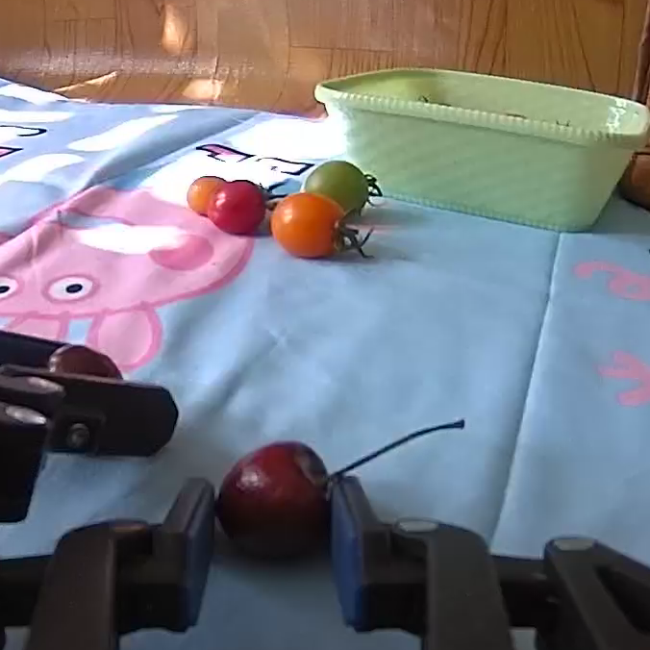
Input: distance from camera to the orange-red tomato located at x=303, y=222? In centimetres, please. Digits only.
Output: 28.9
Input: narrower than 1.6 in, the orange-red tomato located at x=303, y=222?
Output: yes
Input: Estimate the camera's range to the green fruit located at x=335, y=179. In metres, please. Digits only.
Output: 0.322
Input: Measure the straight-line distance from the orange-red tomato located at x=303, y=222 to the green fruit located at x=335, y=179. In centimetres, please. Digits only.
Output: 4.5
